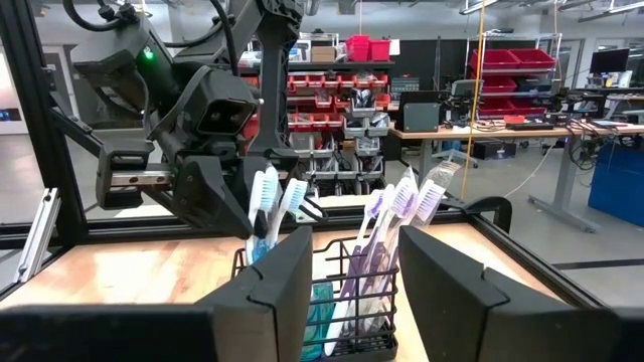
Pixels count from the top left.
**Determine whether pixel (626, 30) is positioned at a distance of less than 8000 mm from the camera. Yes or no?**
Yes.

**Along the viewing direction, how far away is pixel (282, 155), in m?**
Somewhere near 0.343 m.

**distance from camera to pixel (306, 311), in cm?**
That's 8.9 cm.

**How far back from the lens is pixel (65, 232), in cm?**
About 55.6 cm from the camera.

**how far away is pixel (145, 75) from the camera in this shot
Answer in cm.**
28.1 cm, roughly.

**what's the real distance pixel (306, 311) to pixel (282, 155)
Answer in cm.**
Straight line: 26.5 cm.

